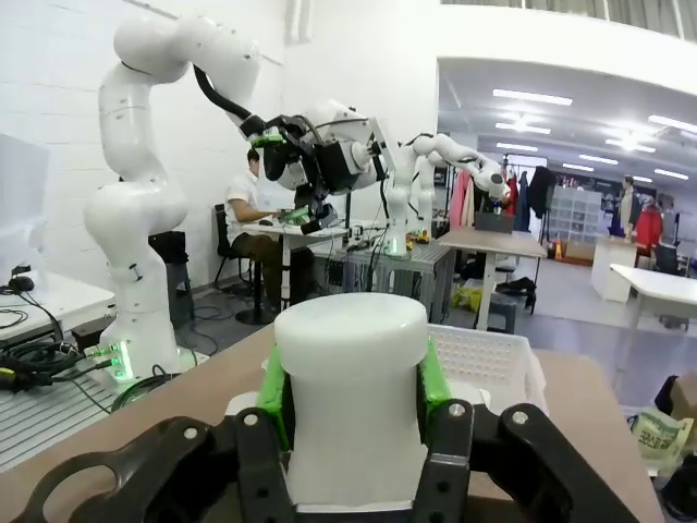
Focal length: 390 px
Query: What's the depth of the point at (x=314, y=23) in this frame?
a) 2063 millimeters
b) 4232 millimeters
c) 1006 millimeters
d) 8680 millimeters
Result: b
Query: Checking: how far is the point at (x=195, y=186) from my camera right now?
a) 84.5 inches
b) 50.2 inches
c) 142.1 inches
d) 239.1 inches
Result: c
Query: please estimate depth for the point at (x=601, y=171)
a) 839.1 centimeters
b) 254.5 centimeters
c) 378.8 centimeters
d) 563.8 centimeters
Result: d
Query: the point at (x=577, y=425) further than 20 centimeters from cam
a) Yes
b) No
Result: a
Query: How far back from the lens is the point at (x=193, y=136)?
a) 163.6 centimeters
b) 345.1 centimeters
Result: b
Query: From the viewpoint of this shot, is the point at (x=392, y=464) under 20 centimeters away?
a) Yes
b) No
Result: a
